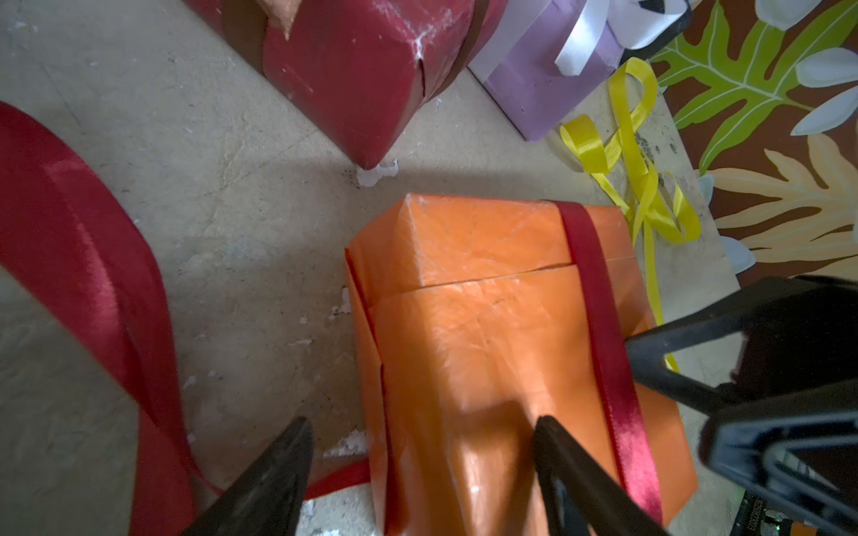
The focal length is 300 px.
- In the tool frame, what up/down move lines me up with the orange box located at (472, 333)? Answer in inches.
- 1.1 in up.
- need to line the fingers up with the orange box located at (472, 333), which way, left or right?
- Right.
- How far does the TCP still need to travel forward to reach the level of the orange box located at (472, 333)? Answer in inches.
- Approx. 0.4 in.
